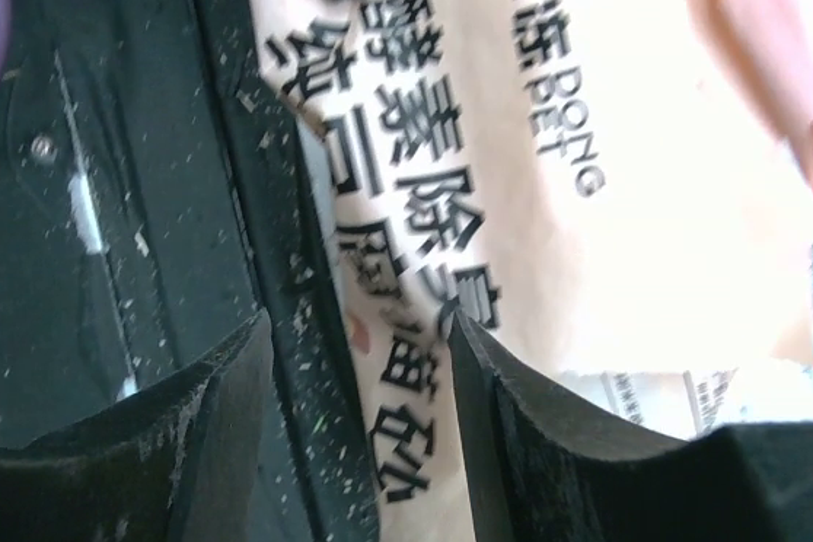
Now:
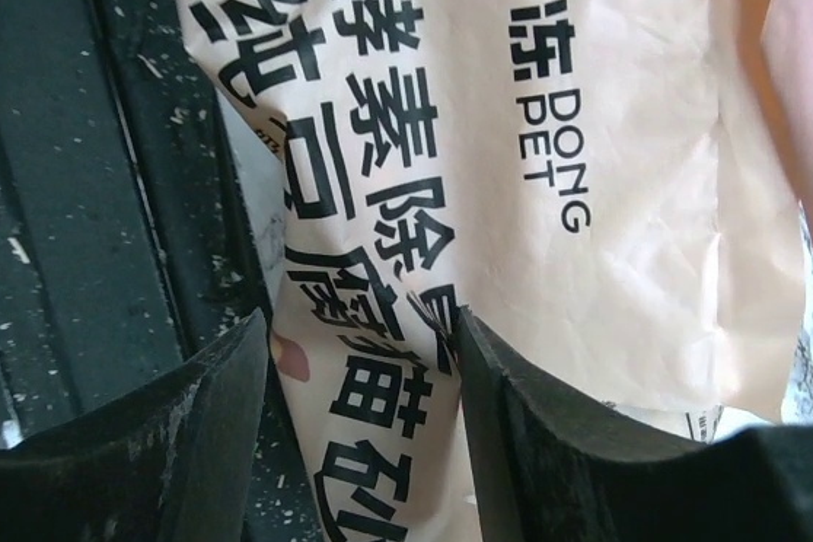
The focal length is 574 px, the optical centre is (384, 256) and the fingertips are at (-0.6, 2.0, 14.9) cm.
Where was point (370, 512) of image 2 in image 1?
[406, 463]
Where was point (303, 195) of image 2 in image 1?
[338, 177]
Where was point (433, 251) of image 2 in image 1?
[466, 232]
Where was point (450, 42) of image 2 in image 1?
[465, 52]
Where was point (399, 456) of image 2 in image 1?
[429, 418]
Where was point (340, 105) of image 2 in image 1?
[371, 110]
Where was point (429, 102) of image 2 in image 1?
[453, 105]
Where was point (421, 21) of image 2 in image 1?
[441, 39]
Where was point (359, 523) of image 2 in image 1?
[397, 471]
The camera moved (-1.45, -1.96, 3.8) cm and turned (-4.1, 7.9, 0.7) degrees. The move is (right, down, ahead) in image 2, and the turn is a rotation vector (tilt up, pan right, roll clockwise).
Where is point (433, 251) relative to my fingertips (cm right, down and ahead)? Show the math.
Match in image 1: (466, 232)
Lens distortion: small
With the camera's turn undone = (466, 232) rotated by (4.1, -7.9, -0.7) degrees = (386, 191)
Disparity in y = 191 - 251 = -60 px
Pixels from centre = 191 - 256 = -65 px
Depth = (focal length * move down - pixels from centre * move ahead) / disparity = (574 * (-1.96) - (-65) * 3.8) / (-60) = (-1125.04 - (-247)) / (-60) = -878.04 / (-60) = 14.6 cm
Right of the camera = (x - centre x) * depth / focal length = (433 - 384) * 14.6 / 574 = 1.2 cm
Down from the camera = (y - centre y) * depth / focal length = (251 - 256) * 14.6 / 574 = -0.1 cm
Offset = (right, down, depth) - fingertips = (1.2, -0.1, 14.6) - (-0.6, 2.0, 14.9) = (1.8, -2.1, -0.3) cm
Would closing now pinch that exact spot? maybe
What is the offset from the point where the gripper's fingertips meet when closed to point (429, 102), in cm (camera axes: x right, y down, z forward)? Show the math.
Match in image 1: (453, 105)
Lens distortion: small
With the camera's turn undone = (453, 105) rotated by (4.1, -7.9, -0.7) degrees = (372, 61)
Disparity in x = 372 - 429 = -57 px
Pixels from centre = 372 - 384 = -12 px
Depth = (focal length * move right - pixels from centre * move ahead) / disparity = (574 * (-1.45) - (-12) * 3.8) / (-57) = (-832.3 - (-45.6)) / (-57) = -786.7 / (-57) = 13.8 cm
Right of the camera = (x - centre x) * depth / focal length = (429 - 384) * 13.8 / 574 = 1.1 cm
Down from the camera = (y - centre y) * depth / focal length = (102 - 256) * 13.8 / 574 = -3.7 cm
Offset = (right, down, depth) - fingertips = (1.1, -3.7, 13.8) - (-0.6, 2.0, 14.9) = (1.7, -5.7, -1.1) cm
Would closing now pinch that exact spot? no
